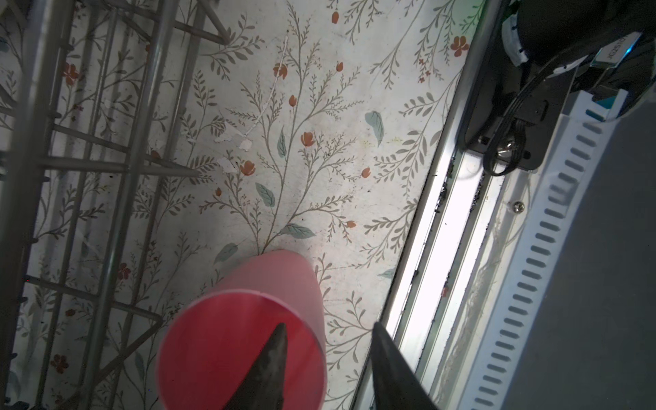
The surface at column 66, row 206 from the surface at column 171, row 284, distance?
(A) 0.11 meters (B) 0.24 meters (C) 0.05 meters
Answer:
A
Say how far the surface at column 246, row 161 is from the surface at column 72, row 238.
(A) 0.37 meters (B) 0.17 meters
Answer:
B
The surface at column 163, row 301 is how far from the camera?
(A) 0.21 meters (B) 0.11 meters
Answer:
A
